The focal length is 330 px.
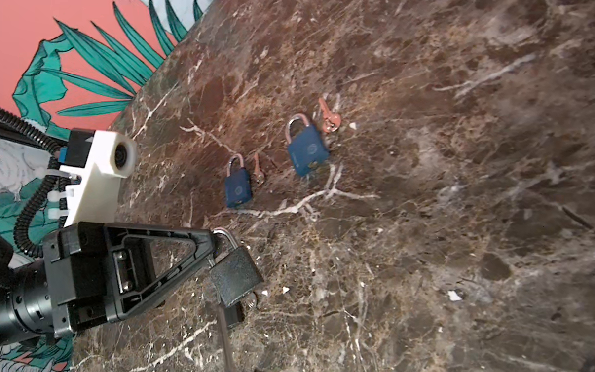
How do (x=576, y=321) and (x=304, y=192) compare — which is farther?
(x=304, y=192)

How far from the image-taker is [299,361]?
0.310m

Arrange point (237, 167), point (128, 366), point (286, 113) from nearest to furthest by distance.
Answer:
point (286, 113), point (237, 167), point (128, 366)

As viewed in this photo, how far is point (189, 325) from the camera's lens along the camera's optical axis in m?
0.418

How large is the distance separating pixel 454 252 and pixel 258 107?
265 mm

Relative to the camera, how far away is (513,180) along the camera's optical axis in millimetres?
247

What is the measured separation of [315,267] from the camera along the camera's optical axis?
12.67 inches

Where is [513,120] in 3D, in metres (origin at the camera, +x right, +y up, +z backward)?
(0.140, 0.040, -0.255)

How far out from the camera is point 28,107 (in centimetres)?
69.8

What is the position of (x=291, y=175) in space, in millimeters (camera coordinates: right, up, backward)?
(-10, 9, -364)

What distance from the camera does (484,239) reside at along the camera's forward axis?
24.9cm

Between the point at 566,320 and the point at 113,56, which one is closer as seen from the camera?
the point at 566,320

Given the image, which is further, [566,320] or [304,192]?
[304,192]

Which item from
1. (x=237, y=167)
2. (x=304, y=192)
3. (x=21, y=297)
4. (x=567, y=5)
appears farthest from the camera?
(x=237, y=167)

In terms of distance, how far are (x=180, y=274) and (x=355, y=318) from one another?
5.97 inches

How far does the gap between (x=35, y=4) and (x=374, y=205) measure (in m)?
0.641

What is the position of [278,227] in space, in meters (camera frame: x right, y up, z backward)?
(-0.023, -0.043, -0.360)

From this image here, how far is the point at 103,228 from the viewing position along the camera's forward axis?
22.0 centimetres

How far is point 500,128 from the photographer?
0.259m

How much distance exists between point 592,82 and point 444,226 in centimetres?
11.2

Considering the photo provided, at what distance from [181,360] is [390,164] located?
0.347m

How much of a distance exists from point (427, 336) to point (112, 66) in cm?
71.5

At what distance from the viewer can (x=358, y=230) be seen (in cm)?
30.4
